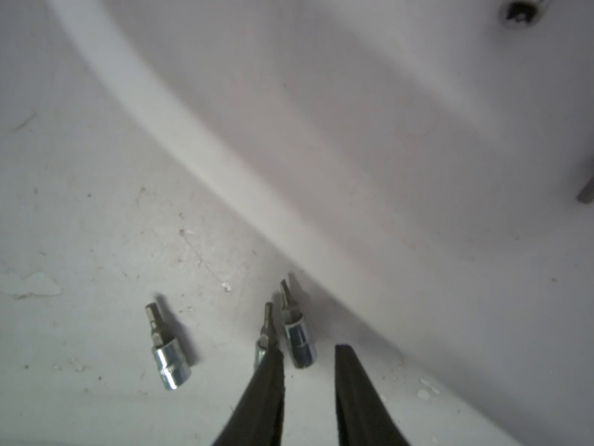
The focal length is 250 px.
distance camera to the point at x=534, y=336: 103 millimetres
depth to the point at x=23, y=114: 98 millimetres
the point at x=39, y=217 distance from viewpoint: 107 millimetres
3D distance between the point at x=39, y=217 and the white storage box @ x=185, y=147: 69 millimetres
sensor-to-white storage box @ x=185, y=147 distance: 96 millimetres
nearer of the point at x=327, y=360 and the point at x=208, y=65: the point at x=208, y=65
depth of the point at x=88, y=71: 93 millimetres
